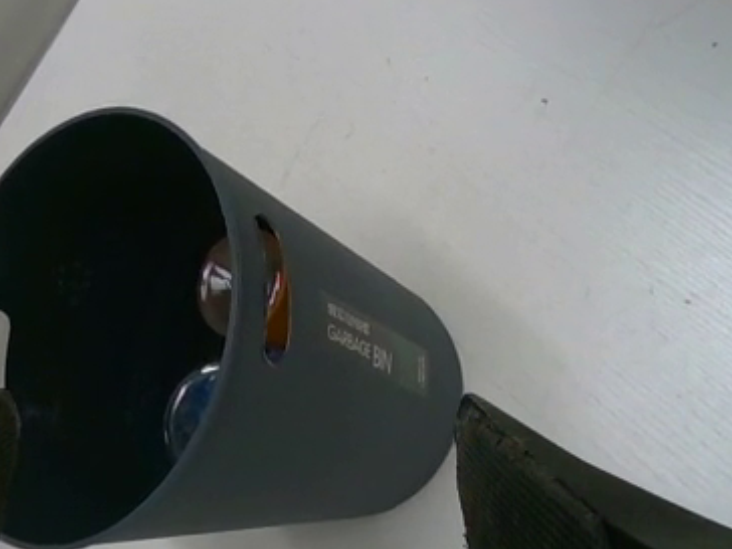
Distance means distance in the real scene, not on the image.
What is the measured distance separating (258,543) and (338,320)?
25.5cm

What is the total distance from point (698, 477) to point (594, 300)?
10.9cm

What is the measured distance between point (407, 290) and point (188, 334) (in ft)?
0.462

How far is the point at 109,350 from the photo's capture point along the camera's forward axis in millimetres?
448

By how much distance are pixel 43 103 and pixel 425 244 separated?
1.576 ft

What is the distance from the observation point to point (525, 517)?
0.354 feet

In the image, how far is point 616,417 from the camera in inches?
17.40

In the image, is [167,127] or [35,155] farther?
[35,155]

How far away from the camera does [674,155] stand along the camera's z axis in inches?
18.28

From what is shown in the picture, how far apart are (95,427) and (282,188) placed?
0.244 m

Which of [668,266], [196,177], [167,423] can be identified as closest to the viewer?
[196,177]

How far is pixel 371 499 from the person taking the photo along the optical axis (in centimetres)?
43.7

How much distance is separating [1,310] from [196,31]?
386 mm

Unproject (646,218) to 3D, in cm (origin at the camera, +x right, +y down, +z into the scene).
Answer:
(15.5, -3.1, 46.3)

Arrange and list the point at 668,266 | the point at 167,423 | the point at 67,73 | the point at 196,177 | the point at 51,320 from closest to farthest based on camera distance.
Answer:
the point at 196,177 < the point at 51,320 < the point at 668,266 < the point at 167,423 < the point at 67,73

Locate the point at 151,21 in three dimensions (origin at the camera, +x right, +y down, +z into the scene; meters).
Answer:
(-0.201, -0.237, 0.731)

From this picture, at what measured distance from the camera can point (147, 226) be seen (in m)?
0.430

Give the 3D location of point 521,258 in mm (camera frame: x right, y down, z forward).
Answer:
(92, -9, 492)

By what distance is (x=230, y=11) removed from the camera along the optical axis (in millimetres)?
679

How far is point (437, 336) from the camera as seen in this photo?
471mm

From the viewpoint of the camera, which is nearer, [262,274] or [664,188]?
[262,274]

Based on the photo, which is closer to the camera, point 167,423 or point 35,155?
point 35,155

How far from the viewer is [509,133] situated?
1.699 ft
